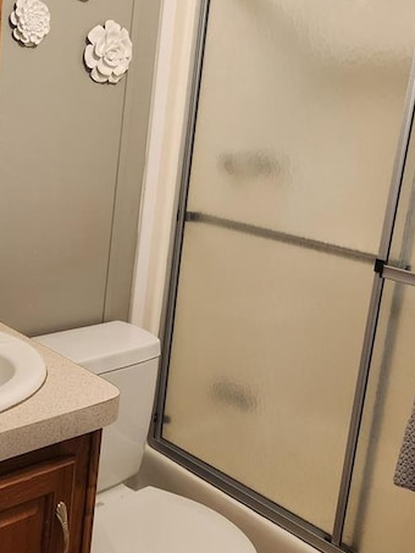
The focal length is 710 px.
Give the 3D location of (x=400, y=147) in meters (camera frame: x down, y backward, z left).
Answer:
(-0.29, -1.60, -0.42)

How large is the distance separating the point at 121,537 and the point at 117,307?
0.64 meters

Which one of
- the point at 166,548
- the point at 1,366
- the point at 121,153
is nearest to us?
the point at 1,366

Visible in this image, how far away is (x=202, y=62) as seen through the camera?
2000mm

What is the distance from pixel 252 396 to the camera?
77.6 inches

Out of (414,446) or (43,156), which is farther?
(43,156)

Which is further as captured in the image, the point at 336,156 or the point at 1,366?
the point at 336,156

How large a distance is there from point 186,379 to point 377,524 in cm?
66

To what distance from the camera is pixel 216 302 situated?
6.66 feet

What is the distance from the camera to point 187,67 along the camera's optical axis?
1998 millimetres

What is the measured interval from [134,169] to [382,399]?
0.86m

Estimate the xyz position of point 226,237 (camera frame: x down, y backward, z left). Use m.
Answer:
(-0.11, -2.00, -0.05)

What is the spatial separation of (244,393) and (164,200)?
1.94ft

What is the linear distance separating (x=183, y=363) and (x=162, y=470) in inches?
12.6

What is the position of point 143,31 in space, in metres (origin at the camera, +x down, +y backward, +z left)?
(-0.64, -1.83, 0.17)

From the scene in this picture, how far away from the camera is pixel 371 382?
1.71 metres

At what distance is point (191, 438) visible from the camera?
2121mm

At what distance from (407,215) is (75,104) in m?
0.82

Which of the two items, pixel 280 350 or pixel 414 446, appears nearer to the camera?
pixel 414 446

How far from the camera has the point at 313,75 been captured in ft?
5.84

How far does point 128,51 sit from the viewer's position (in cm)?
179

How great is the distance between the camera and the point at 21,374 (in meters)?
1.22

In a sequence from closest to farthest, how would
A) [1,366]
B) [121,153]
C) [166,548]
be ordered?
1. [1,366]
2. [166,548]
3. [121,153]
